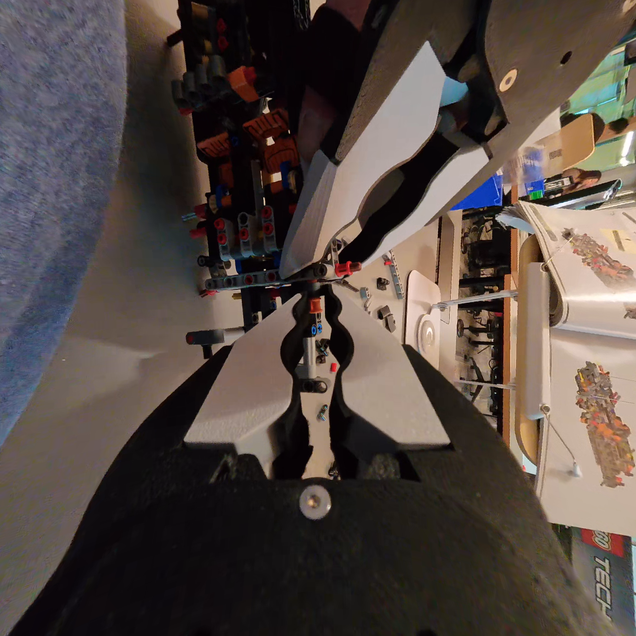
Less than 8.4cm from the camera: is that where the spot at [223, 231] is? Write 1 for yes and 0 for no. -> 0
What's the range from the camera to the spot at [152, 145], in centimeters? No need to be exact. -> 17cm
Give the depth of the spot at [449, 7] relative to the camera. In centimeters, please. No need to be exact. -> 7cm
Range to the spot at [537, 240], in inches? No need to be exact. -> 16in
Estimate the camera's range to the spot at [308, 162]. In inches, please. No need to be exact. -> 5in
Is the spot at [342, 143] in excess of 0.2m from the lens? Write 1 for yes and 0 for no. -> 0
